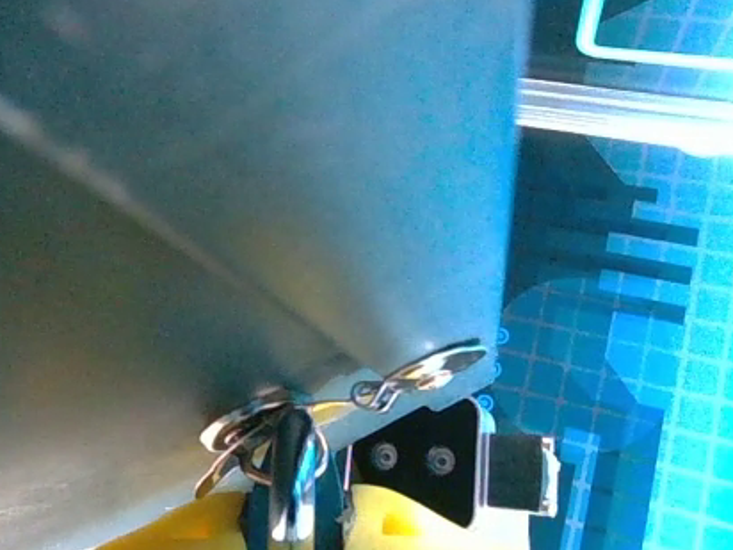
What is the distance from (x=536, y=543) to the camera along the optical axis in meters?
0.685

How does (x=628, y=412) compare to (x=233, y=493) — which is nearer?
(x=233, y=493)

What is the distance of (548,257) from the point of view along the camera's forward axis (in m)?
0.777

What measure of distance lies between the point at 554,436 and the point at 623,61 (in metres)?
0.390

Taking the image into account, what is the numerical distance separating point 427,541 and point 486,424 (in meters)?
0.150

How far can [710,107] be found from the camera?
76.9 cm

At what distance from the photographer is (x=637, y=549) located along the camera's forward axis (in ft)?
2.208

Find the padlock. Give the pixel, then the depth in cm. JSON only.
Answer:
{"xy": [290, 474], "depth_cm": 7.1}

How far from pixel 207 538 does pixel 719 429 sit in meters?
0.724

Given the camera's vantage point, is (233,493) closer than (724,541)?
Yes

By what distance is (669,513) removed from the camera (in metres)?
0.679

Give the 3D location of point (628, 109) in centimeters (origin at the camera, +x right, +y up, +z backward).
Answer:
(28.4, 18.1, -79.3)

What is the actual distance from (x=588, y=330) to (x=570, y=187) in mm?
163

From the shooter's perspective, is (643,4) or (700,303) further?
(700,303)

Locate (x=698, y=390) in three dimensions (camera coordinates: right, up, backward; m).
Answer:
(0.321, -0.113, -0.712)

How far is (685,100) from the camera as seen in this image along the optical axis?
2.540 ft

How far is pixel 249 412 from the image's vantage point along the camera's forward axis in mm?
80

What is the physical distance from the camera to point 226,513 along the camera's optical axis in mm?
81
